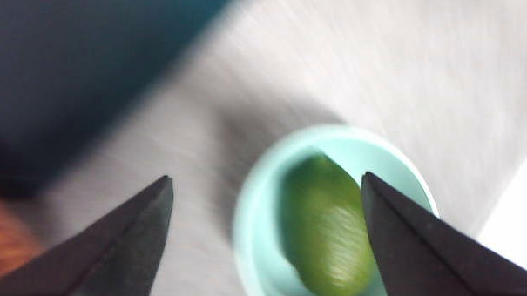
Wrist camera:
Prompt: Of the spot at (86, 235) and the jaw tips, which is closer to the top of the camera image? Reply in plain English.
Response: The jaw tips are nearer the top of the camera image than the spot at (86, 235).

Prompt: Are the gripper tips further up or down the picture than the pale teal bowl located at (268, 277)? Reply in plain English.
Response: In the picture, the gripper tips appear further up.

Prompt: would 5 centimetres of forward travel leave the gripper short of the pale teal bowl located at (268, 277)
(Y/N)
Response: Y

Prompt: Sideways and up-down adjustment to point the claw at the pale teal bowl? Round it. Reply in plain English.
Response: Roughly 0 centimetres left and 13 centimetres down.

